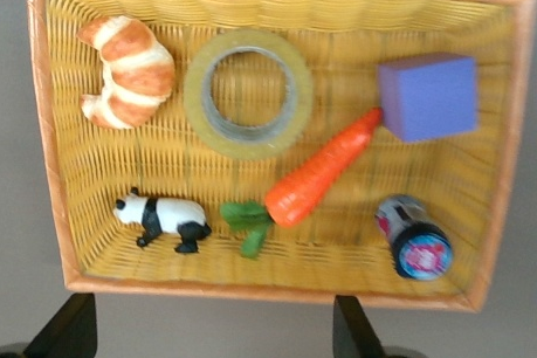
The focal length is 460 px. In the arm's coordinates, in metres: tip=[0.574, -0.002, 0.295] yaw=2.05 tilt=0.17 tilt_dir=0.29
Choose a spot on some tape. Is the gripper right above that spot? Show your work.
Tape: at (234, 140)
Going straight down, the gripper lands at: (239, 156)
Error right in the image: about -0.004 m
Error up in the image: about 0.014 m
Image right, in the arm's axes = (cos(yaw), sin(yaw)) = (cos(2.05), sin(2.05)) = (-0.461, 0.887)
Image up, in the arm's axes = (-sin(yaw), cos(yaw)) = (-0.887, -0.461)
Move = error right * image right + error up * image up = -0.004 * (-0.461, 0.887) + 0.014 * (-0.887, -0.461) = (-0.011, -0.010) m
New position = tip + move = (0.574, -0.002) + (-0.011, -0.010) = (0.563, -0.012) m
Distance to move = sqrt((-0.011)^2 + (-0.010)^2) = 0.015 m
Lined up (within 0.02 m)? 0.015 < 0.02, so yes
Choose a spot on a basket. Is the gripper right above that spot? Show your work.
Basket: at (349, 27)
Going straight down, the gripper lands at: (239, 156)
Error right in the image: about 0.099 m
Error up in the image: about 0.108 m
Image right, in the arm's axes = (cos(yaw), sin(yaw)) = (cos(2.05), sin(2.05)) = (-0.461, 0.887)
Image up, in the arm's axes = (-sin(yaw), cos(yaw)) = (-0.887, -0.461)
Move = error right * image right + error up * image up = 0.099 * (-0.461, 0.887) + 0.108 * (-0.887, -0.461) = (-0.141, 0.038) m
New position = tip + move = (0.574, -0.002) + (-0.141, 0.038) = (0.433, 0.036) m
Distance to move = sqrt((-0.141)^2 + 0.038^2) = 0.146 m
Lined up (within 0.02 m)? 0.146 >= 0.02, so no
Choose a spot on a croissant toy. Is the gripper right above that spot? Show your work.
Croissant toy: at (138, 67)
Going straight down, the gripper lands at: (239, 156)
Error right in the image: about -0.082 m
Error up in the image: about 0.079 m
Image right, in the arm's axes = (cos(yaw), sin(yaw)) = (cos(2.05), sin(2.05)) = (-0.461, 0.887)
Image up, in the arm's axes = (-sin(yaw), cos(yaw)) = (-0.887, -0.461)
Move = error right * image right + error up * image up = -0.082 * (-0.461, 0.887) + 0.079 * (-0.887, -0.461) = (-0.032, -0.109) m
New position = tip + move = (0.574, -0.002) + (-0.032, -0.109) = (0.542, -0.111) m
Distance to move = sqrt((-0.032)^2 + (-0.109)^2) = 0.114 m
Lined up (within 0.02 m)? 0.114 >= 0.02, so no
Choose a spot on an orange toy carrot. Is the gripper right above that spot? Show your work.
Orange toy carrot: at (300, 191)
Going straight down, the gripper lands at: (239, 156)
Error right in the image: about 0.054 m
Error up in the image: about -0.036 m
Image right, in the arm's axes = (cos(yaw), sin(yaw)) = (cos(2.05), sin(2.05)) = (-0.461, 0.887)
Image up, in the arm's axes = (-sin(yaw), cos(yaw)) = (-0.887, -0.461)
Move = error right * image right + error up * image up = 0.054 * (-0.461, 0.887) + (-0.036) * (-0.887, -0.461) = (0.007, 0.064) m
New position = tip + move = (0.574, -0.002) + (0.007, 0.064) = (0.581, 0.062) m
Distance to move = sqrt(0.007^2 + 0.064^2) = 0.064 m
Lined up (within 0.02 m)? 0.064 >= 0.02, so no
